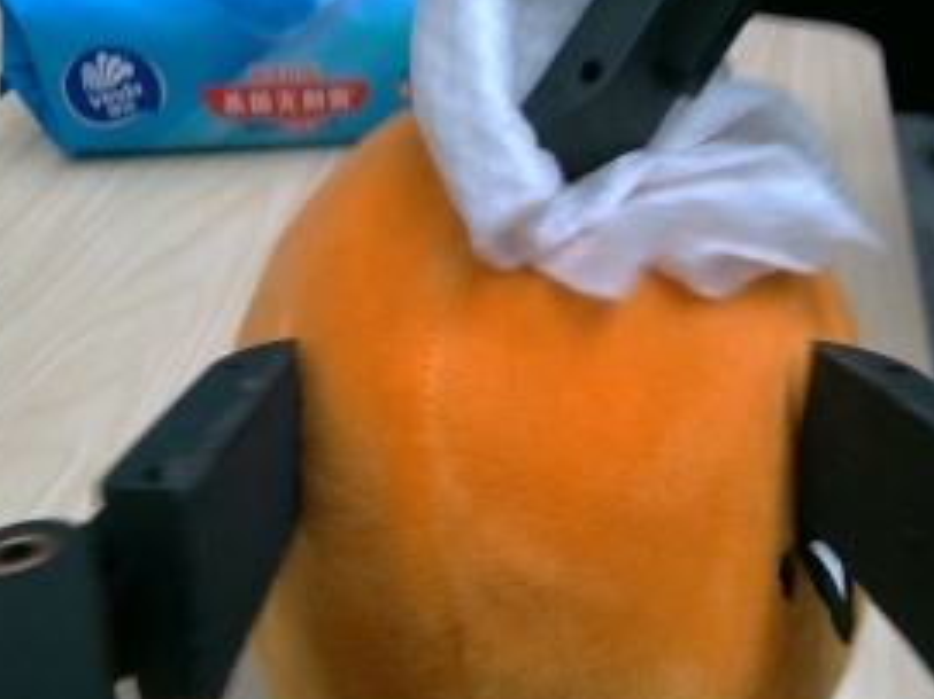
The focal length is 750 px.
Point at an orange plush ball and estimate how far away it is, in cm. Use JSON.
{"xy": [542, 593], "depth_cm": 7.6}
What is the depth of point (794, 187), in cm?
10.5
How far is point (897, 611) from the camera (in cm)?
7.6
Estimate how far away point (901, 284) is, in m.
0.254
